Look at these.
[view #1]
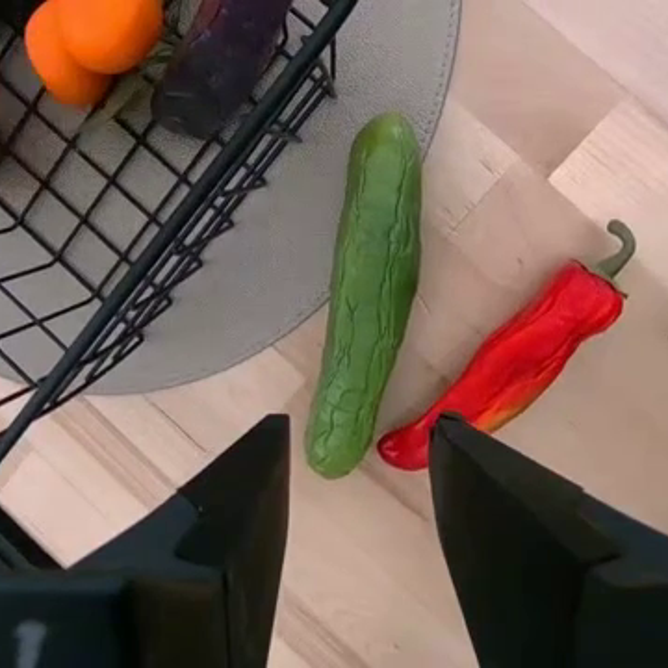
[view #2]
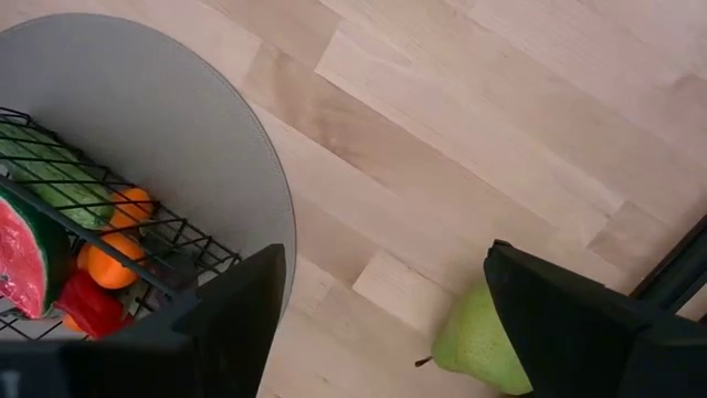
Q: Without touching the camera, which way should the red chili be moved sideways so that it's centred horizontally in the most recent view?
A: right
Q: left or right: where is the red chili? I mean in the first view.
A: right
